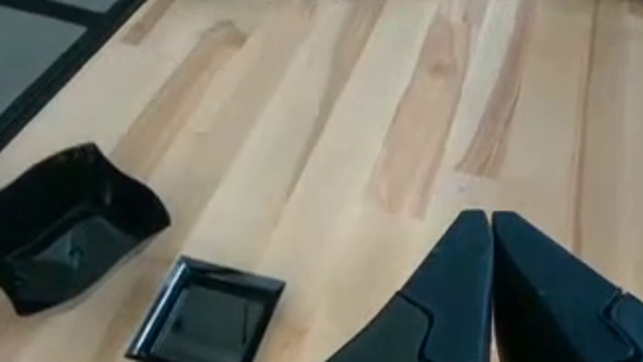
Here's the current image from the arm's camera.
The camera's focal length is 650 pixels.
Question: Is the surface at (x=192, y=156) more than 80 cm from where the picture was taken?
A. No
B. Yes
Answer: A

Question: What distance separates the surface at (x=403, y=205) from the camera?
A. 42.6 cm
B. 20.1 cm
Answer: A

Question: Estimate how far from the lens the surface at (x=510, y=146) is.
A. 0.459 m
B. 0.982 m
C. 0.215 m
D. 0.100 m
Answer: A

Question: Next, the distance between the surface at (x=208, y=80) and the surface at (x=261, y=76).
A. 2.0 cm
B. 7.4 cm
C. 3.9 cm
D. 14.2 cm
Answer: C

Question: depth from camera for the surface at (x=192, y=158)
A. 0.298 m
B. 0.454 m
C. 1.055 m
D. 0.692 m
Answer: B

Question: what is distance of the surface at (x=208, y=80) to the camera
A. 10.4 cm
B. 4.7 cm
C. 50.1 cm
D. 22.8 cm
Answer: C

